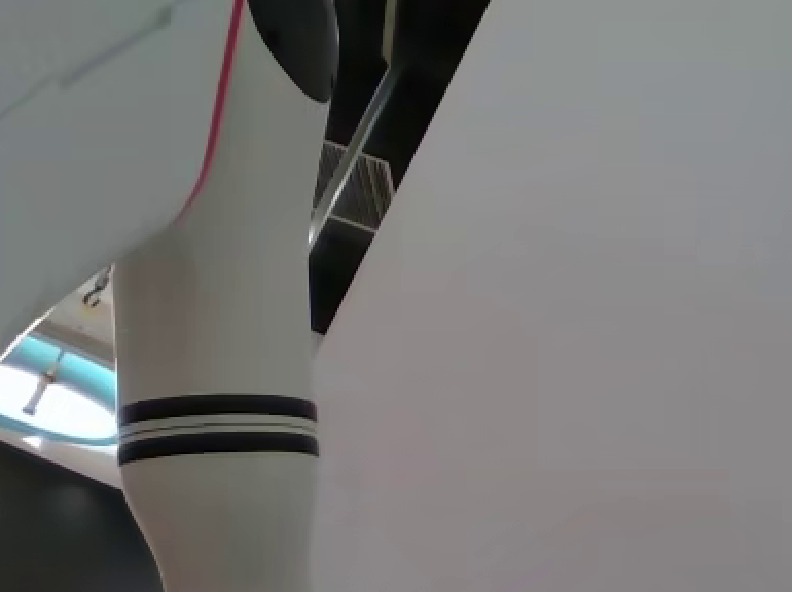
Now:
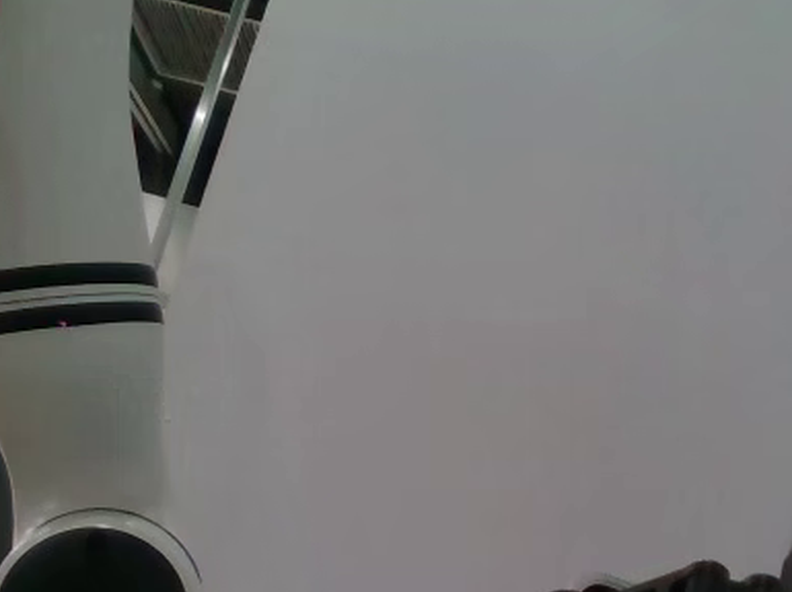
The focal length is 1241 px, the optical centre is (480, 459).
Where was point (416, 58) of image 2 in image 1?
[546, 224]
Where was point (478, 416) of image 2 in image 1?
[566, 567]
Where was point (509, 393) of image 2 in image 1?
[598, 549]
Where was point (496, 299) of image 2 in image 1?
[596, 456]
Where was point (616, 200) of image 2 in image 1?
[722, 376]
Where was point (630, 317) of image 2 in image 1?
[725, 489]
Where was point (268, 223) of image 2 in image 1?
[388, 360]
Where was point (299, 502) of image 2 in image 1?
out of view
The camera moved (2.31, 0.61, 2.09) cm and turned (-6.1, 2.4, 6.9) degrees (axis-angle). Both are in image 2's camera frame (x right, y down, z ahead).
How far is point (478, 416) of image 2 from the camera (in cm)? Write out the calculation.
Match in image 1: (566, 567)
Lens distortion: small
With the camera's turn undone = (566, 567) rotated by (6.1, -2.4, -6.9) degrees = (518, 427)
Disparity in x = 518 - 478 = 40 px
Pixels from centre = 518 - 480 = 38 px
Depth = (focal length * move right - pixels from centre * move ahead) / disparity = (1241 * 2.31 - 38 * 2.09) / 40 = (2866.71 - 79.42) / 40 = 2787.29 / 40 = 69.7 cm
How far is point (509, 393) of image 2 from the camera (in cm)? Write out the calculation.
Match in image 1: (598, 549)
Lens distortion: small
With the camera's turn undone = (598, 549) rotated by (6.1, -2.4, -6.9) degrees = (548, 405)
Disparity in x = 548 - 509 = 39 px
Pixels from centre = 548 - 480 = 68 px
Depth = (focal length * move right - pixels from centre * move ahead) / disparity = (1241 * 2.31 - 68 * 2.09) / 39 = (2866.71 - 142.12) / 39 = 2724.59 / 39 = 69.9 cm
